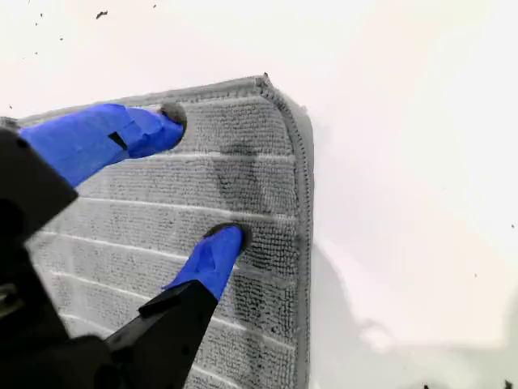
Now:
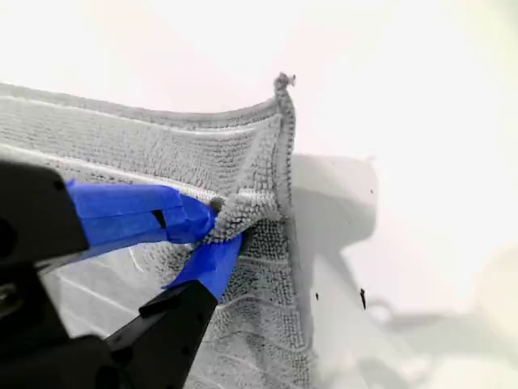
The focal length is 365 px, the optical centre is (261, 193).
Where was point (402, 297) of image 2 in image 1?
out of view
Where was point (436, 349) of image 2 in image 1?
out of view
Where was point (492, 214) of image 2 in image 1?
out of view
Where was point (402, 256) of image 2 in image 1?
out of view
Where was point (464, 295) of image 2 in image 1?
out of view
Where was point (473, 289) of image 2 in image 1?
out of view
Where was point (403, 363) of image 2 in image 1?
out of view
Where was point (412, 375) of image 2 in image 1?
out of view
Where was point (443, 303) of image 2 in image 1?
out of view
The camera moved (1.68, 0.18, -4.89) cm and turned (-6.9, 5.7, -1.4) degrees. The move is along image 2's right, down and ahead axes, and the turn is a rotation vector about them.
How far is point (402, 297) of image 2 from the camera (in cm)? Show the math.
In image 1: out of view, so can't triangulate
Depth by eye ≈ 15.9 cm
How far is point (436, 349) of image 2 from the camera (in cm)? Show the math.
In image 1: out of view, so can't triangulate
Depth by eye ≈ 15.5 cm
